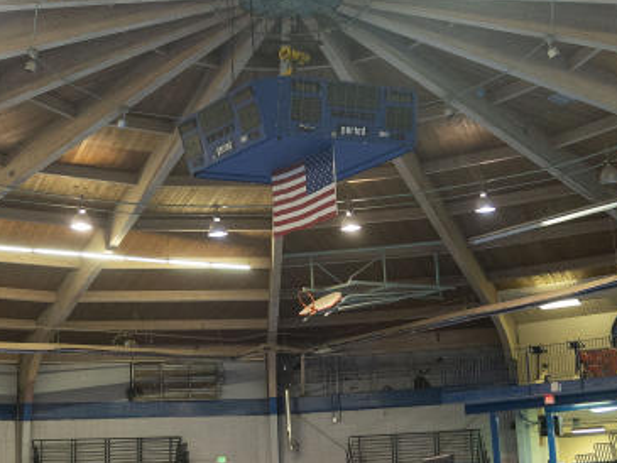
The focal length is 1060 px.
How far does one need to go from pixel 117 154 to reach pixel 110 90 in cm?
414

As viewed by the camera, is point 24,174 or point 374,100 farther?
point 24,174

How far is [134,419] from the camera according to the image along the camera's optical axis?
33416 mm

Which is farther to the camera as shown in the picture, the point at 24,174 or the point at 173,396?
the point at 173,396

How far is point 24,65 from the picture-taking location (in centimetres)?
1609

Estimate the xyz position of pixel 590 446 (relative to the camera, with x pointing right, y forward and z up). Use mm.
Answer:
(10306, 39461, -7888)

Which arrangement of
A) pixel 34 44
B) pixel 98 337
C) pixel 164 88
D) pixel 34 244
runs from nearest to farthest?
pixel 34 44 < pixel 164 88 < pixel 34 244 < pixel 98 337

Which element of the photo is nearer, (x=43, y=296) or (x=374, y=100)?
(x=374, y=100)

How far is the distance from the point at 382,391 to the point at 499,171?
12.0 m

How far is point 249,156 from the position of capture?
1459cm

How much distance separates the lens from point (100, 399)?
111 ft

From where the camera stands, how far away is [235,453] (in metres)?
33.8

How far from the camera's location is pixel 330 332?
34.3m

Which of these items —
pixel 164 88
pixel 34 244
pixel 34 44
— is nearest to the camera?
pixel 34 44

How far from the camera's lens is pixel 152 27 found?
15854 mm

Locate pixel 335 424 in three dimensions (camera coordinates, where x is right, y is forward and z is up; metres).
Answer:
(0.83, 33.81, -6.13)

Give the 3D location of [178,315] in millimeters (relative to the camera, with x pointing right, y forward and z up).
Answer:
(-4035, 32665, -2580)

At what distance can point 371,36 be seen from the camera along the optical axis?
16027 millimetres

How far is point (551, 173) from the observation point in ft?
71.4

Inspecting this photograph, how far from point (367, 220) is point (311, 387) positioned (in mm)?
10057

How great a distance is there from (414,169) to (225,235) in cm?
646

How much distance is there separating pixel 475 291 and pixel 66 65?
1681cm

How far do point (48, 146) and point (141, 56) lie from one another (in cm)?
286
